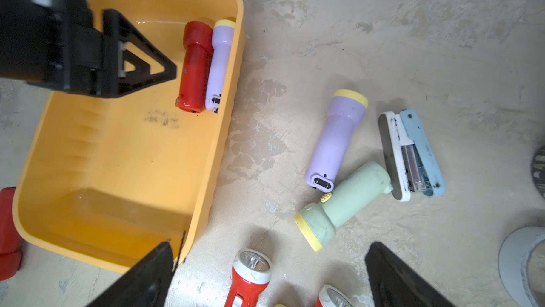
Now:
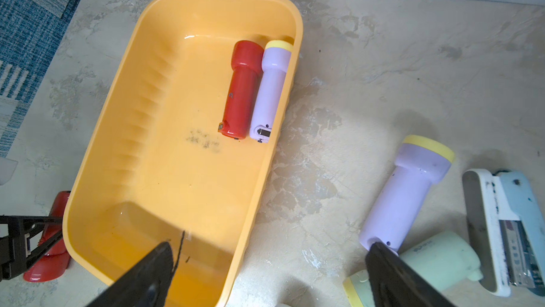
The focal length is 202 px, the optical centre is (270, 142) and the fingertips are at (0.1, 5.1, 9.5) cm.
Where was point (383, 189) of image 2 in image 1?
[320, 136]
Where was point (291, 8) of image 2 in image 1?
out of view
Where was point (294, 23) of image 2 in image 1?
[235, 3]
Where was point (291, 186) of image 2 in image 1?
[247, 148]
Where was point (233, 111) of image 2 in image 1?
[188, 86]
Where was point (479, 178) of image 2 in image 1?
[386, 117]
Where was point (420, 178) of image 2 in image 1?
[345, 122]
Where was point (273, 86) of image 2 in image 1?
[224, 60]
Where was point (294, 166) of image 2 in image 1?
[249, 131]
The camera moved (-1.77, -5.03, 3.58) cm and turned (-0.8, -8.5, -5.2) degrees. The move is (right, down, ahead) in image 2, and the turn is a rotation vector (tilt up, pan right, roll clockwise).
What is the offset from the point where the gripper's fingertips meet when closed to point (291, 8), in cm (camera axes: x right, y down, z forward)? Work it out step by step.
Same point in image 1: out of view, so can't triangulate
Depth by eye ≈ 23.6 cm
Right of the camera ≈ 2.4 cm
Down from the camera ≈ -14.5 cm
From the fingertips = (right, down, depth) - fingertips = (2.4, -14.5, 23.6) - (0.1, 5.1, 9.5) = (2.3, -19.6, 14.1) cm
Between the fingers? no
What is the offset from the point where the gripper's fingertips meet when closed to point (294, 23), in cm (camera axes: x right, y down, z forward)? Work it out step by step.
Same point in image 1: (235, 3)
Lens distortion: small, but non-square pixels can throw off triangulation
Depth by eye ≈ 24.0 cm
Right of the camera ≈ 2.8 cm
Down from the camera ≈ -13.2 cm
From the fingertips = (right, down, depth) - fingertips = (2.8, -13.2, 24.0) - (0.1, 5.1, 9.5) = (2.7, -18.3, 14.5) cm
Between the fingers? no
